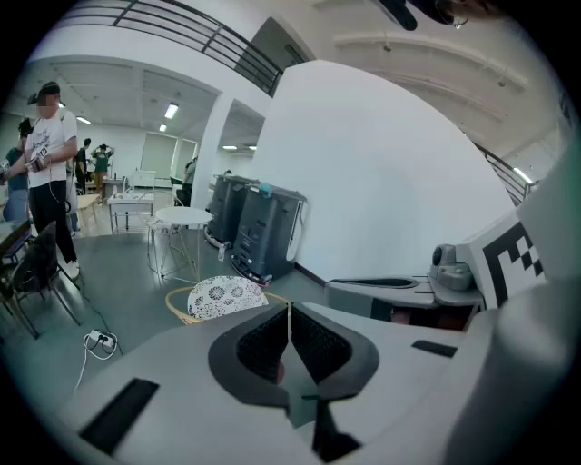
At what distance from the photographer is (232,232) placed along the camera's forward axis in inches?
76.24

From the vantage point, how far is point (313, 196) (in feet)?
5.68

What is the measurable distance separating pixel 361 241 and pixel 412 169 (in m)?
0.91

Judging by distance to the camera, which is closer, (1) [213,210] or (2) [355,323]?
(2) [355,323]

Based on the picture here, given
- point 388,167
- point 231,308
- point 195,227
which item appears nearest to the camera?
point 231,308

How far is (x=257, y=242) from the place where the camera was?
4.657 feet

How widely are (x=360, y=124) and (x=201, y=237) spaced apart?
2.83 meters

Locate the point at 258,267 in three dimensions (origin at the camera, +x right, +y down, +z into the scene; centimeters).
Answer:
(-36.0, 37.7, 145.5)

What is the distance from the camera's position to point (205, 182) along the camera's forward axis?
2.07m

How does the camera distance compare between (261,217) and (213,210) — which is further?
(213,210)

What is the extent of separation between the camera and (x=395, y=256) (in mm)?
1144

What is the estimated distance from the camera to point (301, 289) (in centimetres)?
164.1

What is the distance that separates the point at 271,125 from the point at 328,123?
1.19 meters

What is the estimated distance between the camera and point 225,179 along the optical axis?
5.600 feet

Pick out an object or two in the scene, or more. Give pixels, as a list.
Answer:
- person (45, 153)

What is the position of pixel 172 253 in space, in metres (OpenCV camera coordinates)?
(-1.569, 0.273, 1.463)

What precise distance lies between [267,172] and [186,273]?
6.388 ft

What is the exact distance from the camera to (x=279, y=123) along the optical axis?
6.798ft
